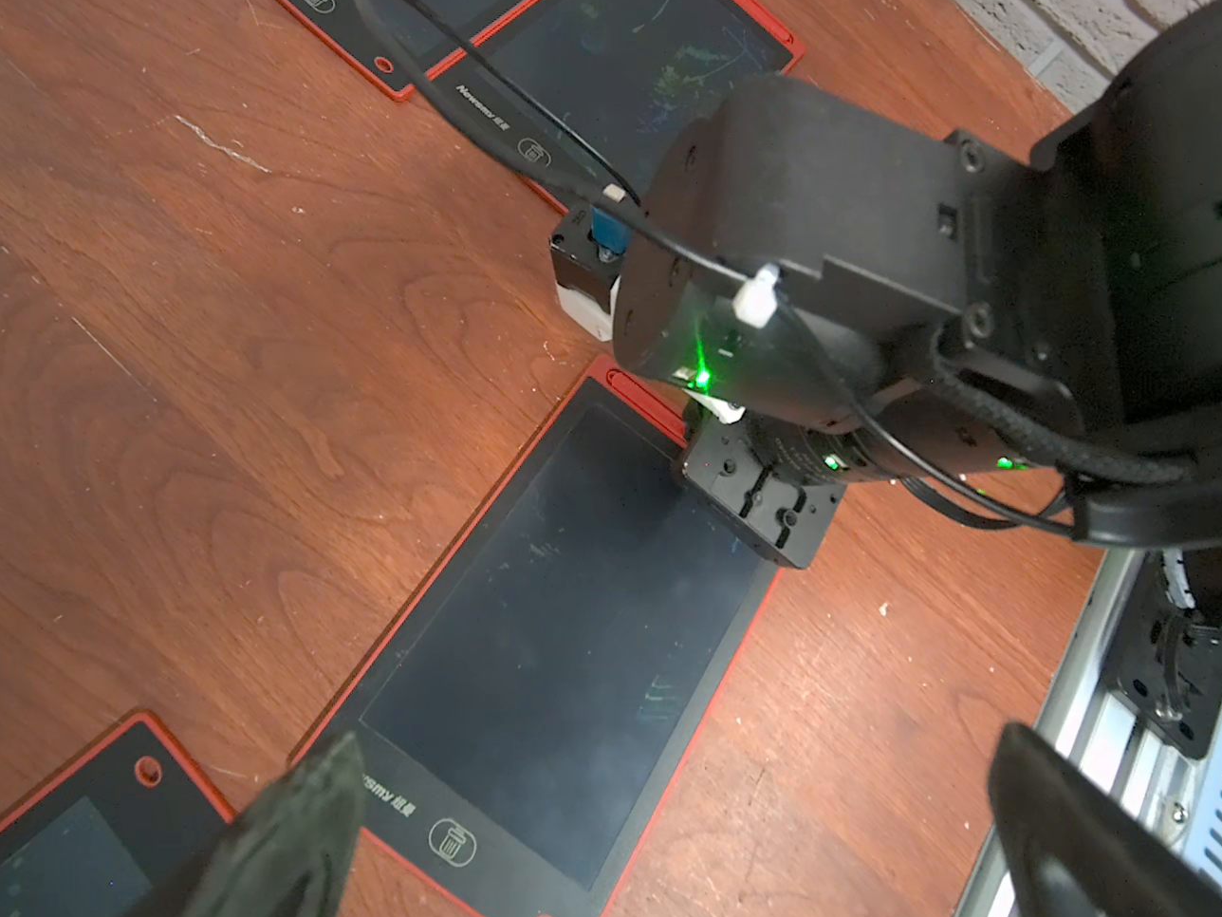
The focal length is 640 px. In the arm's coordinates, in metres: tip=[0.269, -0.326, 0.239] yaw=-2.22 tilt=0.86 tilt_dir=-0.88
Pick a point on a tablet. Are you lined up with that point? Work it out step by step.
Tablet: pixel (523, 705)
Where the gripper would land, going straight down: (565, 673)
Offset right in the image ≈ -0.018 m
Offset up in the image ≈ -0.013 m
Image right, in the arm's axes = (cos(yaw), sin(yaw)) = (cos(-2.22), sin(-2.22)) = (-0.605, -0.797)
Image up, in the arm's axes = (-sin(yaw), cos(yaw)) = (0.797, -0.605)
Move = offset right × image right + offset up × image up = -0.018 × (-0.605, -0.797) + (-0.013) × (0.797, -0.605) = (0.001, 0.022) m
Target = tip + move = (0.269, -0.326) + (0.001, 0.022) = (0.270, -0.304) m
Distance to move = √(0.001² + 0.022²) = 0.022 m
Lined up (within 0.02 m)? 0.022 ≥ 0.02, so no
